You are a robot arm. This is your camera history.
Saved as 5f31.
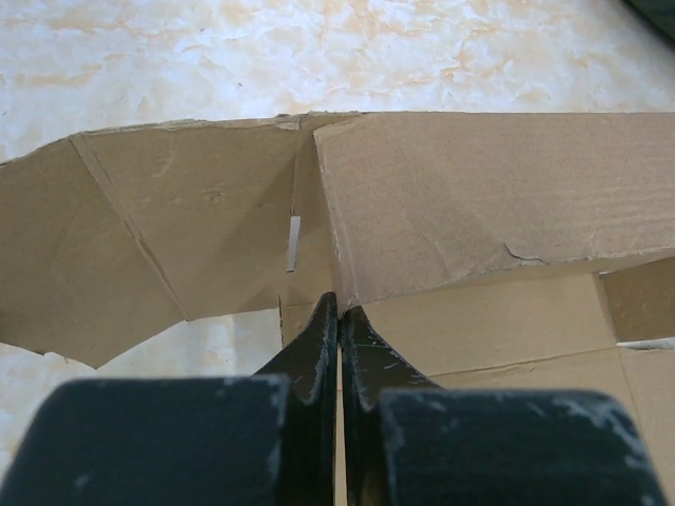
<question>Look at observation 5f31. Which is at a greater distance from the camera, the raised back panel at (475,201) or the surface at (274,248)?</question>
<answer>surface at (274,248)</answer>
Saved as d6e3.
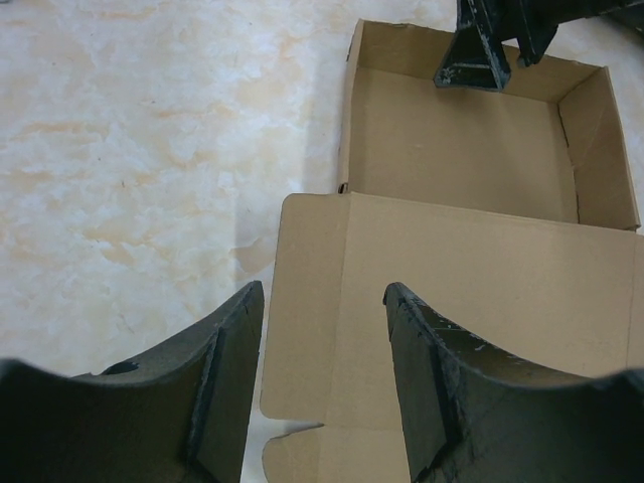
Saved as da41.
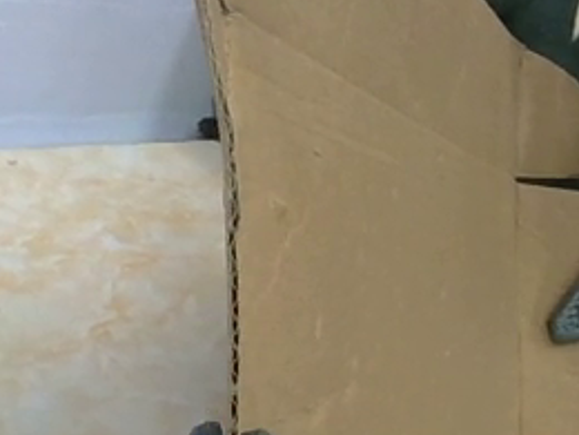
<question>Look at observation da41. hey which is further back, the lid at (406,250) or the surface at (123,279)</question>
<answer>surface at (123,279)</answer>
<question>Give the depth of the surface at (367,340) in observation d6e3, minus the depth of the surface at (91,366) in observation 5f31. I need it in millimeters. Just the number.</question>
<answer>49</answer>
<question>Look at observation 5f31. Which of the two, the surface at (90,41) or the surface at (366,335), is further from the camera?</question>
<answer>surface at (90,41)</answer>
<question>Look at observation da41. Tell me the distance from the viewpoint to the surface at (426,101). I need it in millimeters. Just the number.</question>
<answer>281</answer>
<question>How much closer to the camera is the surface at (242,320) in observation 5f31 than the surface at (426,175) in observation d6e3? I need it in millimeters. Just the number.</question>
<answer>120</answer>
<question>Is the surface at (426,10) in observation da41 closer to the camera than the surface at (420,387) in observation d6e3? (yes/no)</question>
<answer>No</answer>
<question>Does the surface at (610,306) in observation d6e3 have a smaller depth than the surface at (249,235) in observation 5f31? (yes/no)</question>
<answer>No</answer>
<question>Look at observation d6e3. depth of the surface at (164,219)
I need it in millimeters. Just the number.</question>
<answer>344</answer>
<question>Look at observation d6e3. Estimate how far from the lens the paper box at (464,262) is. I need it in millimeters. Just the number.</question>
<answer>312</answer>
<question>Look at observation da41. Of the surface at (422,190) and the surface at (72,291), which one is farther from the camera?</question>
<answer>surface at (72,291)</answer>
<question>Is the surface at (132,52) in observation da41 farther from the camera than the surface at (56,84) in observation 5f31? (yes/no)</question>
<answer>Yes</answer>
